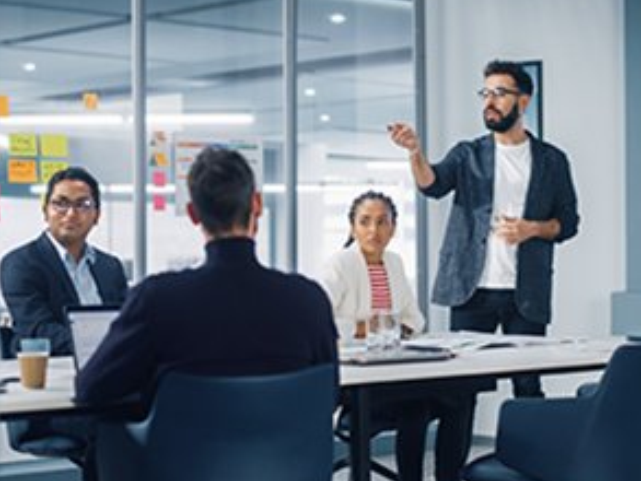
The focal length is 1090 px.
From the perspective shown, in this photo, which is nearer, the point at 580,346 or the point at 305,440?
the point at 305,440

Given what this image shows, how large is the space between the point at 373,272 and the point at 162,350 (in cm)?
208

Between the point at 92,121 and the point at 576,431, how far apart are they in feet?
9.57

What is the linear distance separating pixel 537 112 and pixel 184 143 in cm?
181

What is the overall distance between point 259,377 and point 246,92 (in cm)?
342

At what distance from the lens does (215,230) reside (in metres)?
2.26

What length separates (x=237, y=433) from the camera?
7.01 ft

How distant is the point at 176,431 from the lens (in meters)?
2.12

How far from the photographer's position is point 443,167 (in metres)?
4.37

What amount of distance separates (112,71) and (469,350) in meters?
2.46

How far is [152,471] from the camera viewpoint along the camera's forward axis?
2.15 metres

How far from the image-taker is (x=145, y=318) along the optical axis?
211 cm

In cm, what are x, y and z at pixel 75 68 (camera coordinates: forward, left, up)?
(484, 109, 76)

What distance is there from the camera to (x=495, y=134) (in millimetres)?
4321

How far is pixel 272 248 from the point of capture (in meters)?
5.52

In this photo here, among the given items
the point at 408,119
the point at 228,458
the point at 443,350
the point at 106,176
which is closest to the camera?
the point at 228,458

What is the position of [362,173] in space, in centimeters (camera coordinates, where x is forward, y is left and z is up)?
(584, -22, 36)

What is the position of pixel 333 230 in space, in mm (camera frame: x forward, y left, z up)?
(5723, -69, 51)

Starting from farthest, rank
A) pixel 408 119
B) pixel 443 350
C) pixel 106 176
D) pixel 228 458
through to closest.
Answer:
pixel 408 119, pixel 106 176, pixel 443 350, pixel 228 458

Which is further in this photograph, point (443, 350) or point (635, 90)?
point (635, 90)

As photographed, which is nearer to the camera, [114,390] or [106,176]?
[114,390]

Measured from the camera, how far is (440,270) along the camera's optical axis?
14.3 feet

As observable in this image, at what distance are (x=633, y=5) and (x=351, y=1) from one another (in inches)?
59.0
